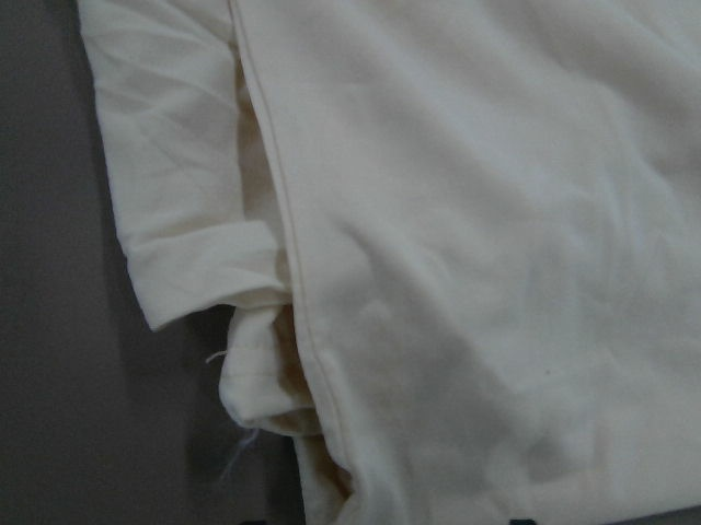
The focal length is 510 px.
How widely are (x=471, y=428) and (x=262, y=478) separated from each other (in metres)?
0.06

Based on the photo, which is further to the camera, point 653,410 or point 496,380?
point 653,410

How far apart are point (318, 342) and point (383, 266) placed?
26 millimetres

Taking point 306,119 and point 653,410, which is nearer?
point 306,119

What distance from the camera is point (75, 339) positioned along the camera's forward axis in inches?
5.84

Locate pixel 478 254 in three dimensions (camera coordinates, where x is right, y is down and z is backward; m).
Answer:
(0.035, -0.003, -0.139)

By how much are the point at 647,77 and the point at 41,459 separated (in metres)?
0.23

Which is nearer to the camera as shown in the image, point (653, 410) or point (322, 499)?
point (322, 499)

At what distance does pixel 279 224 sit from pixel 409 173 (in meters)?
0.04

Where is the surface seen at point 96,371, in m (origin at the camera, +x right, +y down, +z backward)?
(-0.074, 0.031, -0.148)

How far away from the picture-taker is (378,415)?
5.36 inches

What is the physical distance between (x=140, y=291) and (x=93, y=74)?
7.1 centimetres

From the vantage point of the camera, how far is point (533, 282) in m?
0.14

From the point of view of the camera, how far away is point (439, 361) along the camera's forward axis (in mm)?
136

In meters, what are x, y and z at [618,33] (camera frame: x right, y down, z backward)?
(0.092, -0.080, -0.175)

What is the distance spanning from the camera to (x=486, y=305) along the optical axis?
13.8 centimetres

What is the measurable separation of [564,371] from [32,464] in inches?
6.14

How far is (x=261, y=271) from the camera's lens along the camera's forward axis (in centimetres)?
13.2

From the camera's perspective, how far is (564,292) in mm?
150

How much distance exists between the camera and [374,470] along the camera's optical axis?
0.14 m

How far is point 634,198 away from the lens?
0.17 metres
